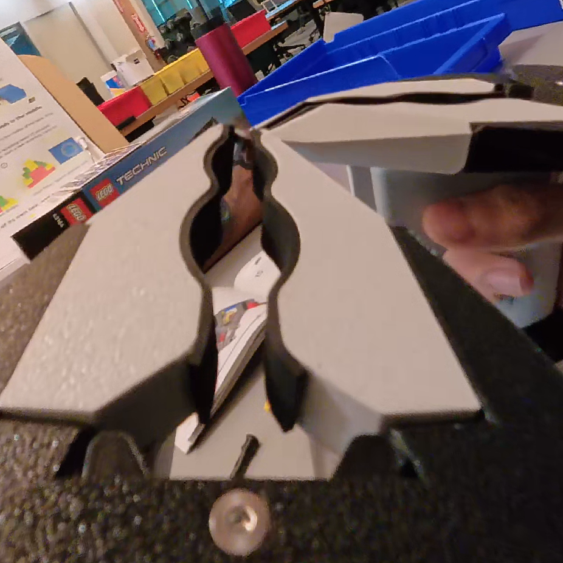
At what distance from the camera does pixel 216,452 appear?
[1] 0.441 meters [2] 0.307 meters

2

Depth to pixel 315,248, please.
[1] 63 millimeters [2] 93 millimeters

2

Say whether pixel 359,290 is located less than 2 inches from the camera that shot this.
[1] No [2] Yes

1

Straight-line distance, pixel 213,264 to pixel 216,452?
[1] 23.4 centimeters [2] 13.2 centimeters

1

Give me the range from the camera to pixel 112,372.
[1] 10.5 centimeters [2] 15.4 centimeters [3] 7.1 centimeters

3

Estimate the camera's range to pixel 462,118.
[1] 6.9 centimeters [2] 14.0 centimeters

2

